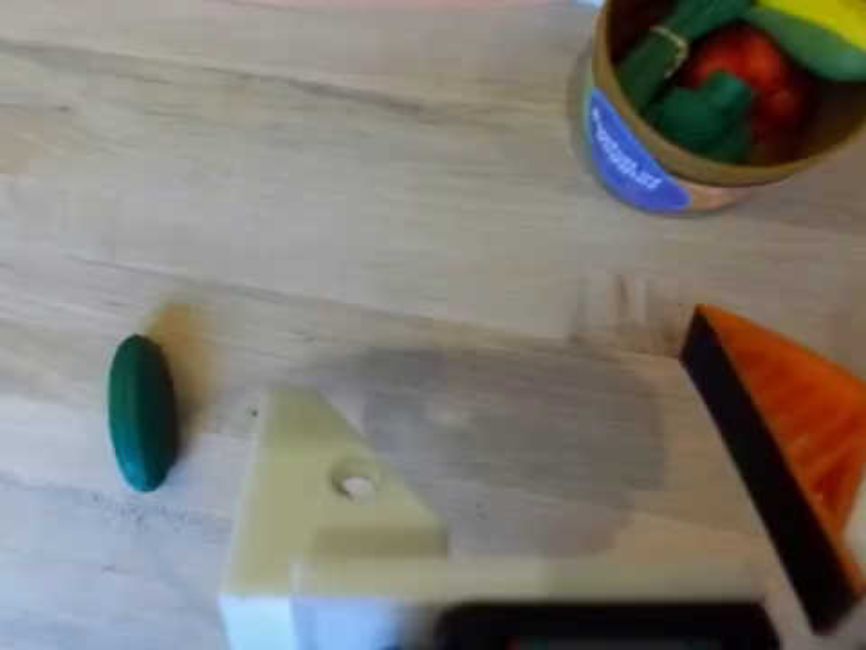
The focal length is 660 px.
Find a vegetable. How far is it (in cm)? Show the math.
Pixel: (141, 394)
Endpoints: (143, 338), (143, 490)
Size in the image = 490 - 338 = 152 px
Physical size ≈ 8.7 cm
Distance = focal length · physical size / size in the image = 660 · 8.7 / 152 = 37.8 cm
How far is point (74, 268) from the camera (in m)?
0.431
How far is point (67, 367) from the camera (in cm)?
41.5
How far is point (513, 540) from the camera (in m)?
0.377
